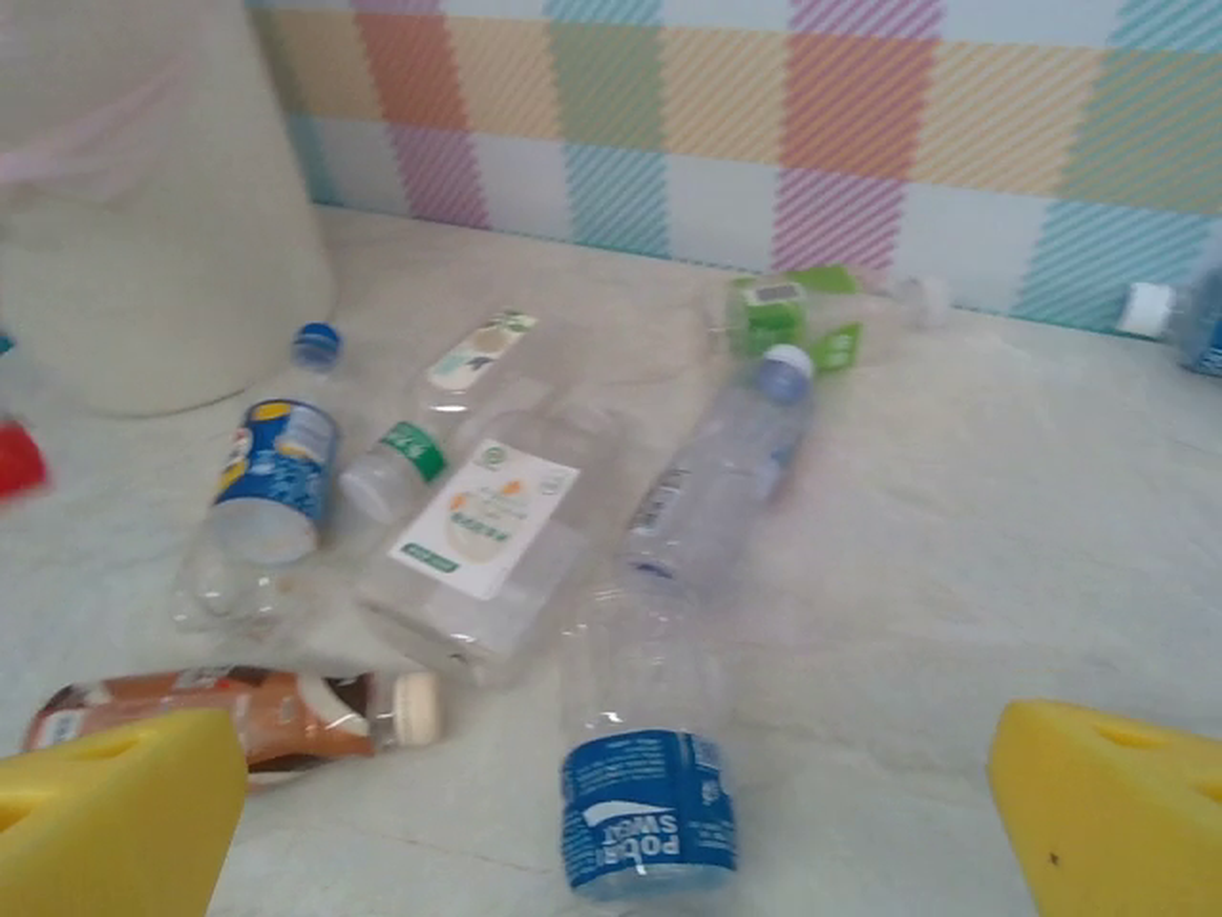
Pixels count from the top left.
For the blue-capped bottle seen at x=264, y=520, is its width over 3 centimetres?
yes
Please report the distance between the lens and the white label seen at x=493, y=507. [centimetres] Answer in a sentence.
Along the camera's viewing axis, the white label seen at x=493, y=507 is 37.8 centimetres out.
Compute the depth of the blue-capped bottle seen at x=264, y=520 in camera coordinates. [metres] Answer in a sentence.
From the viewpoint of this photo, the blue-capped bottle seen at x=264, y=520 is 0.392 metres away.
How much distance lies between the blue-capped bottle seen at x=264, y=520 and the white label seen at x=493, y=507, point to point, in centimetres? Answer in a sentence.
Taking depth into account, the blue-capped bottle seen at x=264, y=520 and the white label seen at x=493, y=507 are 12.3 centimetres apart.
